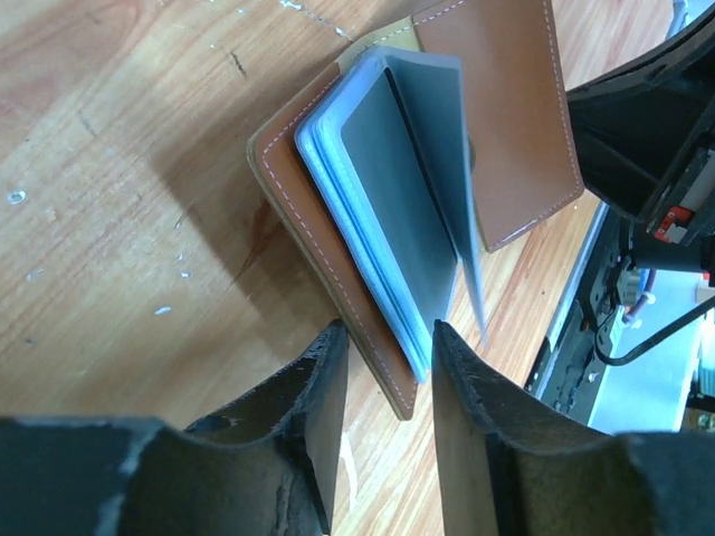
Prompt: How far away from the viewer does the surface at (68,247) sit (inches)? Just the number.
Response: 4.4

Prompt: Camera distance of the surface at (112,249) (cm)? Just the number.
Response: 11.9

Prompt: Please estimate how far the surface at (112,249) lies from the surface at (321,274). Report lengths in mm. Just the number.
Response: 50

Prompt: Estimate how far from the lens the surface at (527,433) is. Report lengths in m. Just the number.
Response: 0.068

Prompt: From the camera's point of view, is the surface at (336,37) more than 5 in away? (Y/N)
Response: Y

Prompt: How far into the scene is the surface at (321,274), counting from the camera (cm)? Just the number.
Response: 12.8

